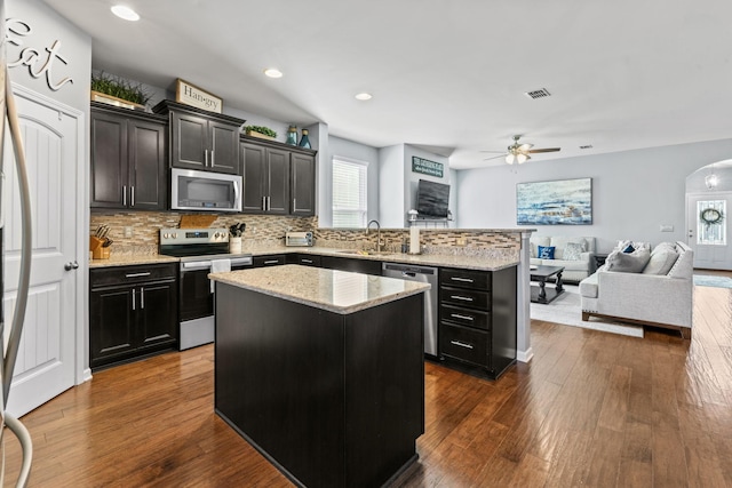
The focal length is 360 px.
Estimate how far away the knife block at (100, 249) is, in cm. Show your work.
Edge pixels: (94, 235), (94, 260)
Actual span ≈ 22.3 cm
Apparent span = 260 − 235 = 25 px
Distance = focal length × actual span / apparent span = 360 × 22.3 / 25 = 321.1 cm
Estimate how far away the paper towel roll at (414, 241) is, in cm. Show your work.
Edge pixels: (415, 226), (415, 254)
Actual span ≈ 29.7 cm
Apparent span = 254 − 226 = 28 px
Distance = focal length × actual span / apparent span = 360 × 29.7 / 28 = 381.9 cm
